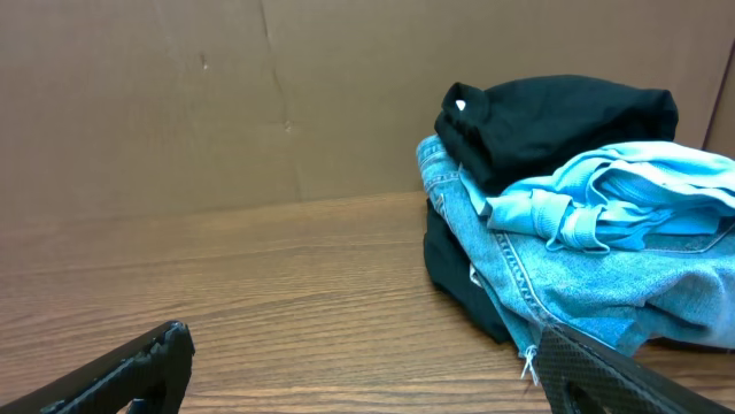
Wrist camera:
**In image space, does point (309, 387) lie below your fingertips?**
yes

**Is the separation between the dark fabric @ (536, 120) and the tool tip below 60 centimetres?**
yes

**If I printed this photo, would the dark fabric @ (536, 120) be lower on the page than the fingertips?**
no

